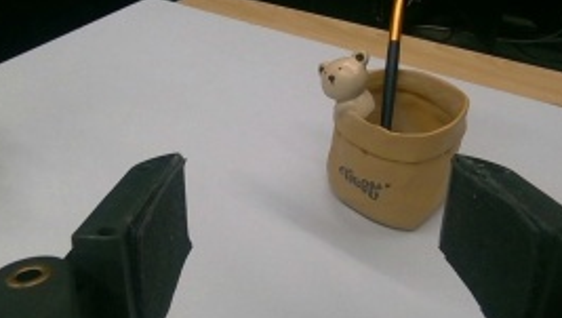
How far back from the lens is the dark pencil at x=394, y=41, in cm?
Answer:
29.2cm
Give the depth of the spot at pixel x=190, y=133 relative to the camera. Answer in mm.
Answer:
402mm
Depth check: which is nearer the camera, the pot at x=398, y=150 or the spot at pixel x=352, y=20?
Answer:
The pot at x=398, y=150
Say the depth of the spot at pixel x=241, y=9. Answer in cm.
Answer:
66.0cm
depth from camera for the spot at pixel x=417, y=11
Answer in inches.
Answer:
76.4in
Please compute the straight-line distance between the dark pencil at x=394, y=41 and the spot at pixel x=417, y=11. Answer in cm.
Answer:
180.7cm
